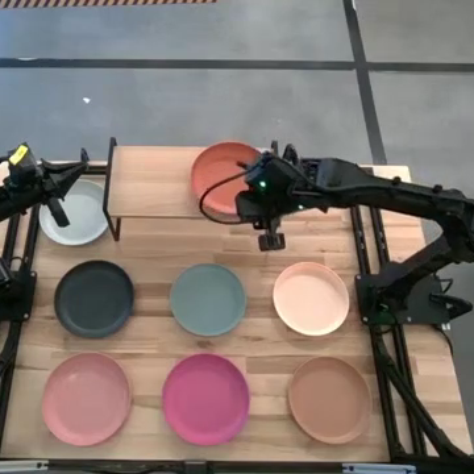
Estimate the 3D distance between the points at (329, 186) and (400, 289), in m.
0.375
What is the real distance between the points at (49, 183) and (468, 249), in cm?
71.3
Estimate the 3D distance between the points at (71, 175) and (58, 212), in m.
0.095
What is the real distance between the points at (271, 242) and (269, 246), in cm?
1.0
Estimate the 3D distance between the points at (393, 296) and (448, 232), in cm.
28.0
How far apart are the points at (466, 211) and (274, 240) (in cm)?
32.3
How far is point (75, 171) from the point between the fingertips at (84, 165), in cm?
2.7
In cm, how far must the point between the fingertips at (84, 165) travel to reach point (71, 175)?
3.6
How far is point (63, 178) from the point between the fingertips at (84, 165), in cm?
5.3
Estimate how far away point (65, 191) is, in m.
0.798
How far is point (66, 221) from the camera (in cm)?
75.1
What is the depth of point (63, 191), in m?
0.795
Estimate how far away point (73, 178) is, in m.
0.793
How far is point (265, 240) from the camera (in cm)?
81.3
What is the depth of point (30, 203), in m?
0.762
